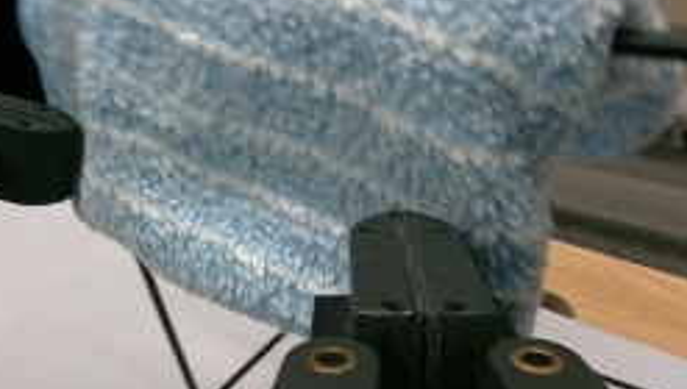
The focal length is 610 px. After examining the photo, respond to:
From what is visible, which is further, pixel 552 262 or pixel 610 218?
pixel 610 218

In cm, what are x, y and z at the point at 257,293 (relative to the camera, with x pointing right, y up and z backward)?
(-2.1, -2.4, -14.6)

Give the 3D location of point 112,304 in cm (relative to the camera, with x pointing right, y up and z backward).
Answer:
(-17.8, -8.5, -46.4)

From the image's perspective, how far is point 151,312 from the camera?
1.478 feet

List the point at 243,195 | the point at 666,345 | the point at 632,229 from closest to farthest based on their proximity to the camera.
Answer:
the point at 243,195 → the point at 666,345 → the point at 632,229

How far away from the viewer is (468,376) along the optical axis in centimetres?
7.6

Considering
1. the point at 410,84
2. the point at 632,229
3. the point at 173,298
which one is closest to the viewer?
the point at 410,84

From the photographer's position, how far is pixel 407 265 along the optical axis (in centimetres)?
9.1

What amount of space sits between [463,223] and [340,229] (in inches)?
1.24

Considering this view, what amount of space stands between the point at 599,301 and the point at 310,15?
14.56 inches

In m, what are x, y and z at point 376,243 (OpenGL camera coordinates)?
(0.005, -0.008, -0.099)

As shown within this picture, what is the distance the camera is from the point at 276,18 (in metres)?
0.140

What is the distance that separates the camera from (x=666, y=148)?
166.8 cm

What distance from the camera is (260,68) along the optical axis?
0.144 m

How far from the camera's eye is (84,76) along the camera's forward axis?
6.44 inches

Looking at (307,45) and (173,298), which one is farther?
(173,298)

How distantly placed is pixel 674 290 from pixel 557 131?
37.5cm

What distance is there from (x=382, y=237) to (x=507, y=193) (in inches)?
1.44

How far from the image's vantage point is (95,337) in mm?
435

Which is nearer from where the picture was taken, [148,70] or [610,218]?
[148,70]

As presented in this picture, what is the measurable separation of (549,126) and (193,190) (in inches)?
3.54

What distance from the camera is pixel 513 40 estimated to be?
116mm
